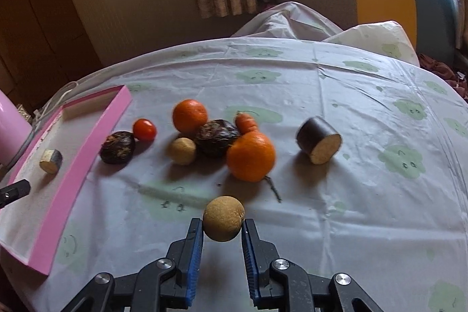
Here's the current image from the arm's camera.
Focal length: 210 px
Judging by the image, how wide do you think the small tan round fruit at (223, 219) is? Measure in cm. 2.3 cm.
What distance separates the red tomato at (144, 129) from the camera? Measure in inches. 8.5 in.
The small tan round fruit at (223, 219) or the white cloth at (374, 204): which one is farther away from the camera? The white cloth.
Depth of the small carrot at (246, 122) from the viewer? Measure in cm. 19.2 cm.
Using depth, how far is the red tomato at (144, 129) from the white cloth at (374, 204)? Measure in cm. 23.7 cm.
